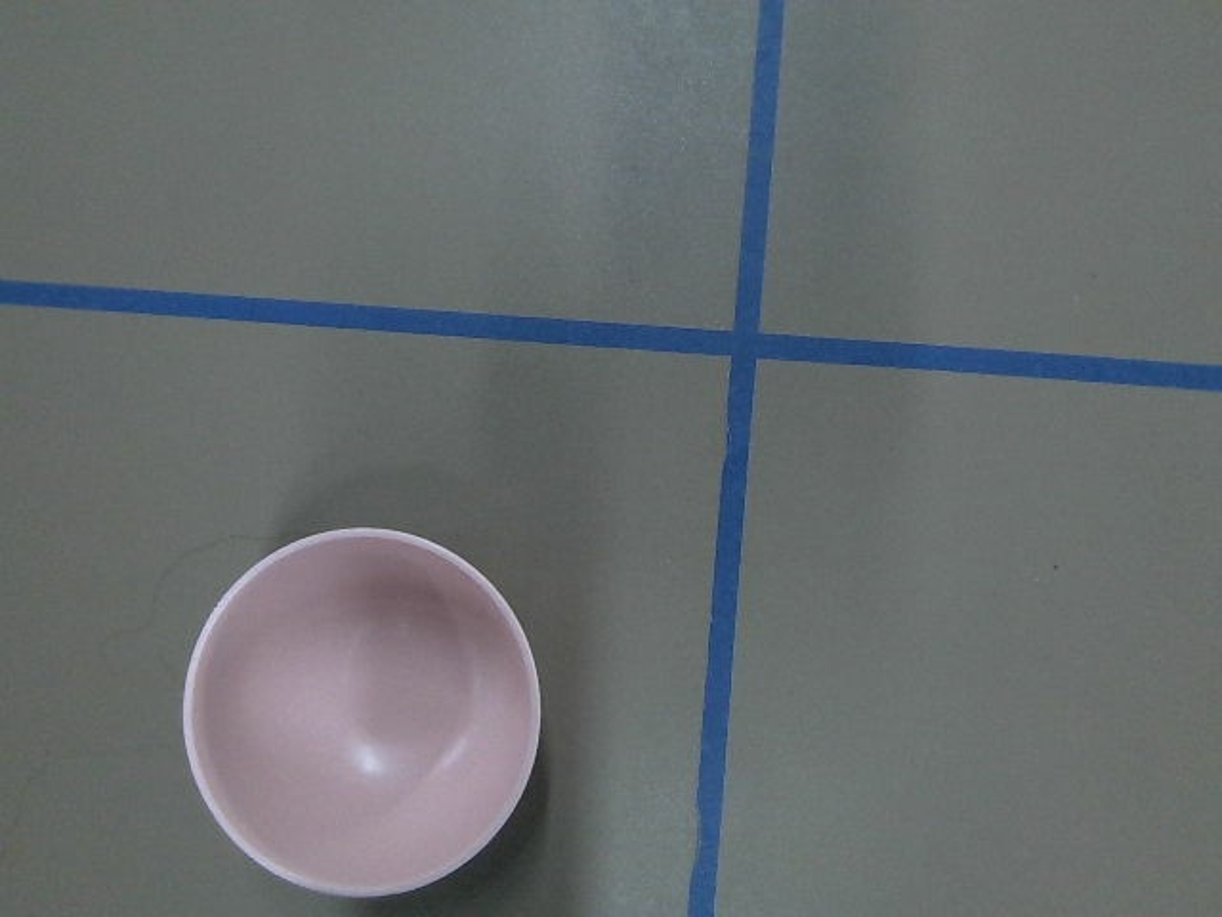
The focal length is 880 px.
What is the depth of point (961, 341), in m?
0.35
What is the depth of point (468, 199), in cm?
36.1
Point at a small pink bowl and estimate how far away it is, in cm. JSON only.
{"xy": [365, 709], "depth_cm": 34.7}
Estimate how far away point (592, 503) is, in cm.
35.2
